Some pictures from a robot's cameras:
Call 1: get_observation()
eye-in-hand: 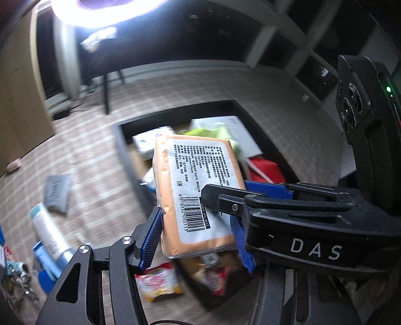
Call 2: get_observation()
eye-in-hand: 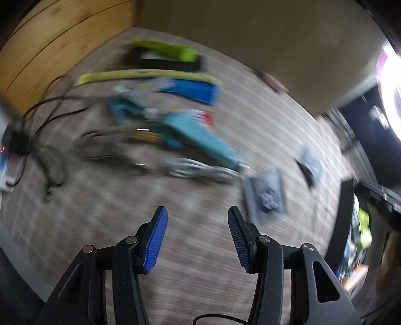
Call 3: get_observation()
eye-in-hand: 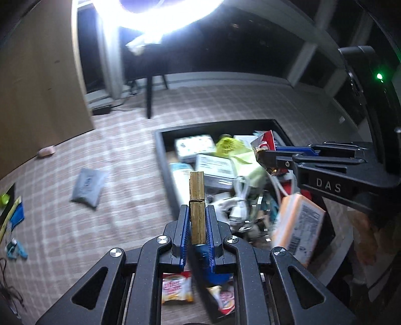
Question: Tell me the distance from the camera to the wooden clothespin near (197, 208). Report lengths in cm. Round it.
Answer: I'd say 13 cm.

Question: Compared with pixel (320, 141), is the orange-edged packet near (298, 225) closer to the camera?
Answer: Yes.

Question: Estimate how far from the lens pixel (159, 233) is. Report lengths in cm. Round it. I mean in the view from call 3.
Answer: Roughly 26 cm.

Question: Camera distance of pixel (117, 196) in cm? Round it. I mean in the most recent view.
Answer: The camera is 28 cm from pixel (117, 196).

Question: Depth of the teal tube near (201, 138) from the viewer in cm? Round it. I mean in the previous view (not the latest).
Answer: I'd say 20 cm.

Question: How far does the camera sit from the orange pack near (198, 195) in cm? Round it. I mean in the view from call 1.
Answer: About 12 cm.

